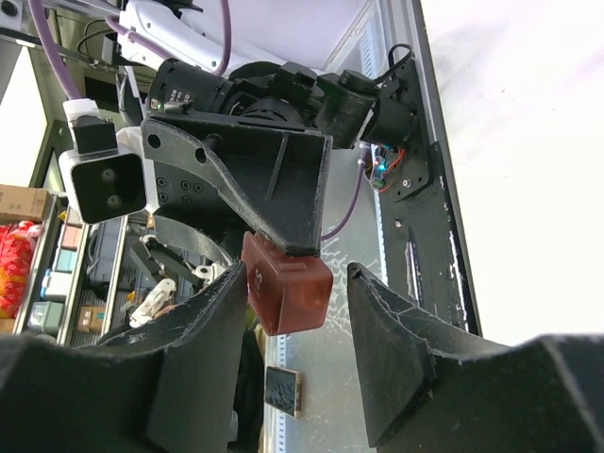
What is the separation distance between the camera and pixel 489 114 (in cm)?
38.0

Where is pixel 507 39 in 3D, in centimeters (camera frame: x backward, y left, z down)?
(-37.3, -21.0, -19.3)

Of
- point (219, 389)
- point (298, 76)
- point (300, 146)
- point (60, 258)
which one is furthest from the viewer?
point (60, 258)

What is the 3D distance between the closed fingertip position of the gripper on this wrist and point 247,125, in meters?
0.084

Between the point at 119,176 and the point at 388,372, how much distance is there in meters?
0.203

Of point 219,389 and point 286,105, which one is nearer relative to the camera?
point 219,389

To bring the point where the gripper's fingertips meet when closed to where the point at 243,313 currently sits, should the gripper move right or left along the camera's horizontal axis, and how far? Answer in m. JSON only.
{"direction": "left", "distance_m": 0.018}

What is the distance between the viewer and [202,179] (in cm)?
21.2

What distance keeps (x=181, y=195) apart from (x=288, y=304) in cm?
12.2

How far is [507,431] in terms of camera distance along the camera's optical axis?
0.041 m

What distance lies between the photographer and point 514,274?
1.076 ft

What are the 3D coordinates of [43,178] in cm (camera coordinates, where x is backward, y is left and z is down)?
(-362.7, 256.6, -48.6)

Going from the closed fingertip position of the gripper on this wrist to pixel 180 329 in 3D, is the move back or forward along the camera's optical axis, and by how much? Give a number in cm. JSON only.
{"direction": "back", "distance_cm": 6.8}

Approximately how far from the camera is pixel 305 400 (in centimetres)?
63.8

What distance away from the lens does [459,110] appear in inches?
16.50

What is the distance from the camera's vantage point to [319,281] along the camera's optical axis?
128 millimetres

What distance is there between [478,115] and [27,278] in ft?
11.424

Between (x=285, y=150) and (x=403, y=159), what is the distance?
338mm

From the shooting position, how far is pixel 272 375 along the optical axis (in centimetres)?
76.2

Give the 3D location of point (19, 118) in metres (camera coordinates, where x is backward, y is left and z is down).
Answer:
(-3.546, 2.748, -1.062)

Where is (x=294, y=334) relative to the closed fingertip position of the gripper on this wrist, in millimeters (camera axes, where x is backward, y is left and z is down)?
(-571, 12, 192)

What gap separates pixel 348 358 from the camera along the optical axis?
0.539 metres

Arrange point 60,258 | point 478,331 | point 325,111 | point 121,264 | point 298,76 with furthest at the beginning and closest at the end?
point 121,264 > point 60,258 > point 325,111 > point 478,331 > point 298,76

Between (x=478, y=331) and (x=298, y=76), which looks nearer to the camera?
(x=298, y=76)

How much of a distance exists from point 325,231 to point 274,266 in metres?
0.542

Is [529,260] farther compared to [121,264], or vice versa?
[121,264]

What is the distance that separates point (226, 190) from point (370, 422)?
10.8 cm
